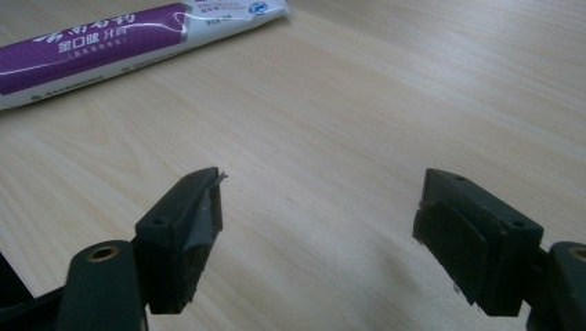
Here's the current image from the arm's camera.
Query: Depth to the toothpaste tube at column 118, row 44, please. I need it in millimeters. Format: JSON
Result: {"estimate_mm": 172}
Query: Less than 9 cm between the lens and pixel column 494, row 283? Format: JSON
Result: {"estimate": true}
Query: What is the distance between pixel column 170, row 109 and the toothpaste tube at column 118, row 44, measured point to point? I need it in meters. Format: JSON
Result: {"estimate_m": 0.048}
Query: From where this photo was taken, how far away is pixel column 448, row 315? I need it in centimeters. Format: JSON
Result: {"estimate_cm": 11.1}
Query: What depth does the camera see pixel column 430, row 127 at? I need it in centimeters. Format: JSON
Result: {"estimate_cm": 15.6}
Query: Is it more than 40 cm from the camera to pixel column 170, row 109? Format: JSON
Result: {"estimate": false}
